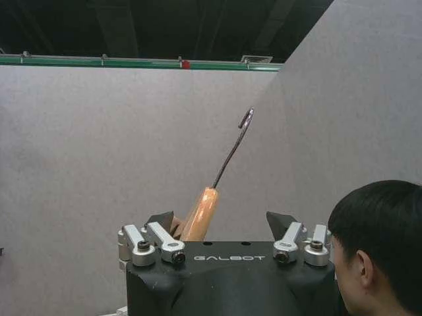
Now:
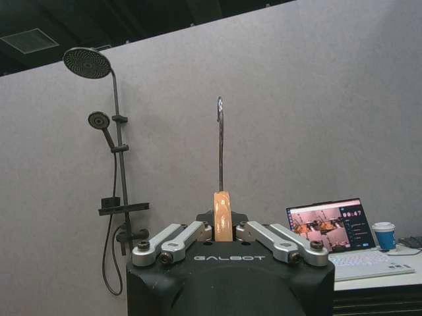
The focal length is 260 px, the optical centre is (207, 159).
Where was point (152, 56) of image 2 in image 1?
[42, 85]
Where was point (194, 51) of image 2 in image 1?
[90, 91]
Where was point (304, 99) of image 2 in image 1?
[188, 156]
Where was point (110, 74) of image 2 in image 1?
out of view
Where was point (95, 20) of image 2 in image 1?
out of view
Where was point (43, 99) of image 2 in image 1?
out of view
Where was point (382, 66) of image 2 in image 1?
[251, 140]
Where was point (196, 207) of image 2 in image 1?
[64, 253]
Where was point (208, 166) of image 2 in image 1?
[83, 211]
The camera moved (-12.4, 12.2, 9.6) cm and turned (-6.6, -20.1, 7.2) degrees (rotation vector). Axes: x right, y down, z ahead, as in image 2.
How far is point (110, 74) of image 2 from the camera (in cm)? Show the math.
In image 1: out of view, so can't triangulate
Depth ≈ 171.3 cm
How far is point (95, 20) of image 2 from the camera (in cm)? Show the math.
In image 1: out of view, so can't triangulate
Depth ≈ 382.8 cm
